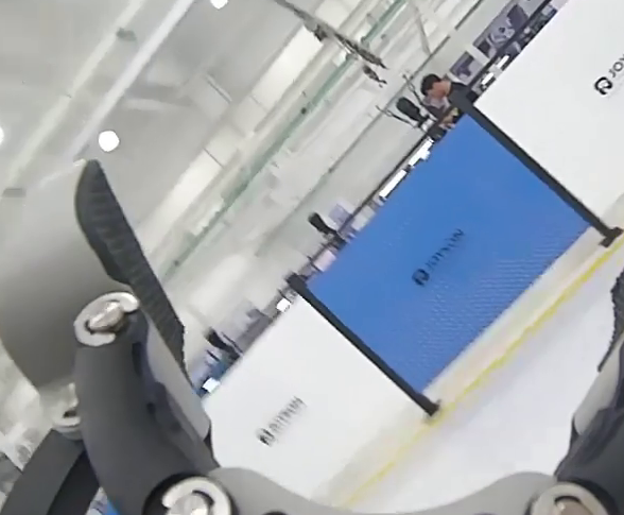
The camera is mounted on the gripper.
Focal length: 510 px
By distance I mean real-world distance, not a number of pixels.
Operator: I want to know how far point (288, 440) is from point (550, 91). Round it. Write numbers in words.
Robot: Two hundred forty centimetres.
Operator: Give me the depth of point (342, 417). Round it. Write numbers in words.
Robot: Two hundred ninety-nine centimetres.
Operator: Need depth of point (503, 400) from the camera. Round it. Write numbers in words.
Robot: Two hundred nineteen centimetres.
